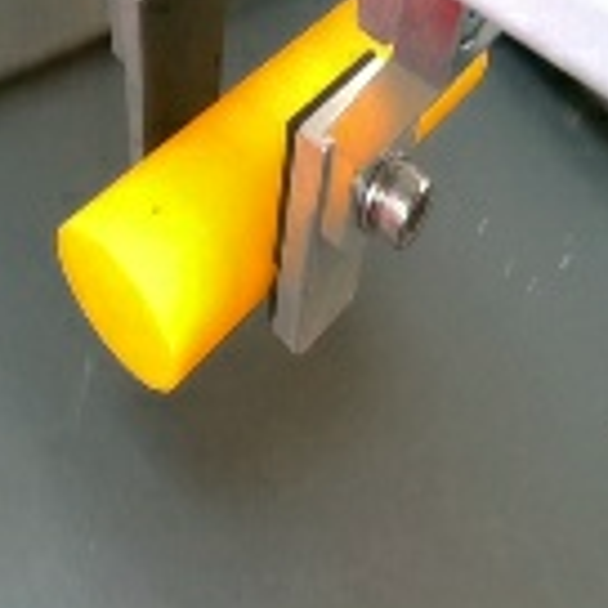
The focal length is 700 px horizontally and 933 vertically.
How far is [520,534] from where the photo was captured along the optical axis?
17.2 centimetres

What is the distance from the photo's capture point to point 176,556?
0.155 metres

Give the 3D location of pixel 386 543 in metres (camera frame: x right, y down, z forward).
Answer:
(0.019, 0.042, 0.165)

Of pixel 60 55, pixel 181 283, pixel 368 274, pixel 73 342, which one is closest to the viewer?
pixel 181 283

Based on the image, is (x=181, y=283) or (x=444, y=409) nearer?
(x=181, y=283)

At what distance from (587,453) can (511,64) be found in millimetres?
118

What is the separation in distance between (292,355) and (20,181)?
93 mm

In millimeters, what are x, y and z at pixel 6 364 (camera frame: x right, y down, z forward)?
(-78, 12, 174)

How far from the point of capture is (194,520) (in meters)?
0.161

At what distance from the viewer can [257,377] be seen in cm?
18.3

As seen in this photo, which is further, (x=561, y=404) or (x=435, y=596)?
(x=561, y=404)

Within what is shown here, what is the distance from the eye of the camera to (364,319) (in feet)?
0.648

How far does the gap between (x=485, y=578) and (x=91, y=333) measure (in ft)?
0.353

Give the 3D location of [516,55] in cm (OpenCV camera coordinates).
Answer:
(7.3, -6.5, 26.5)

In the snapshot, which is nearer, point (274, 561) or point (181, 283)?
point (181, 283)

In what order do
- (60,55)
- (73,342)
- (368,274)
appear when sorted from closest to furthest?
(73,342) < (368,274) < (60,55)

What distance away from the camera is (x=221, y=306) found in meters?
0.135

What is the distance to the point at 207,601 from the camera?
5.96 inches

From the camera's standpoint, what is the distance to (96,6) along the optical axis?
0.232 metres

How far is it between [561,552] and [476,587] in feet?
0.074

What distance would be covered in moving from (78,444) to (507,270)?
12.7 centimetres

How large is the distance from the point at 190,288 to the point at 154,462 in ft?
0.166

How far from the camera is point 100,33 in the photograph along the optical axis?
23.5 centimetres
